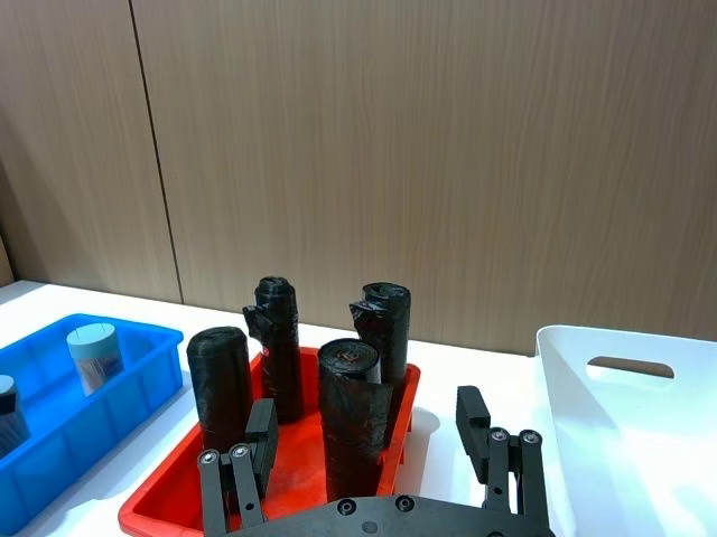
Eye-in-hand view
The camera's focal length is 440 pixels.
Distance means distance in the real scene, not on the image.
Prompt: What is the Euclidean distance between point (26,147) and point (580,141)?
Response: ~33.8in.

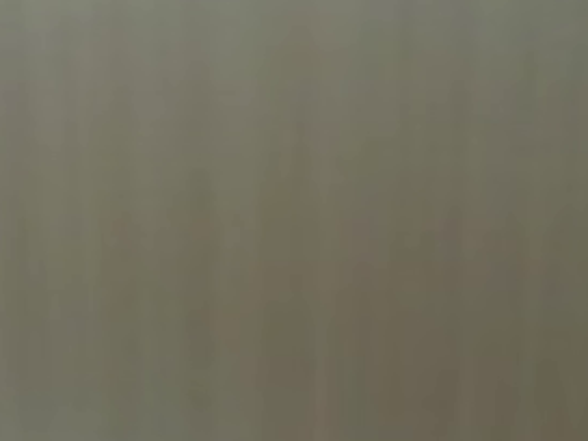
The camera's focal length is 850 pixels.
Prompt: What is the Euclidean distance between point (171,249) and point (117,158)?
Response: ~2.8in.

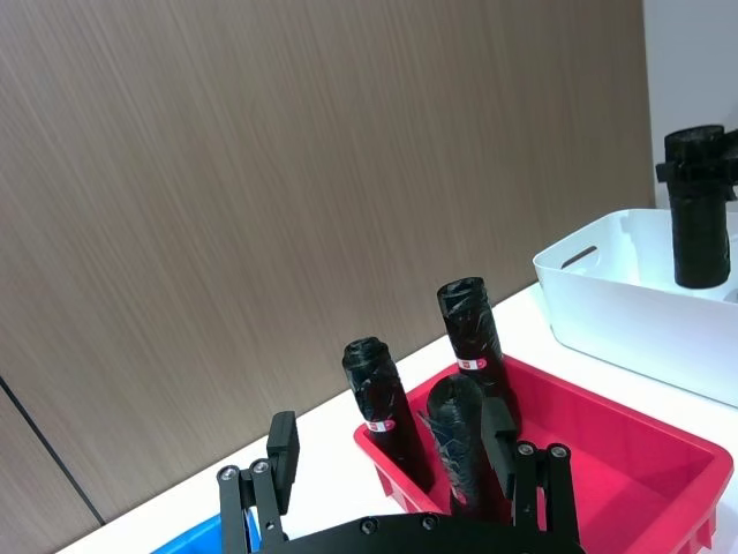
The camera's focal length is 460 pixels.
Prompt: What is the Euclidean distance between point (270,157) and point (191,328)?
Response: ~8.6in.

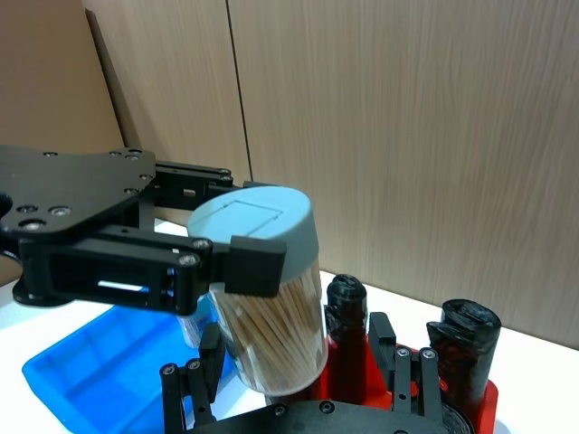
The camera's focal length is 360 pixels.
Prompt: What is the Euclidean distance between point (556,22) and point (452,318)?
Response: ~11.9in.

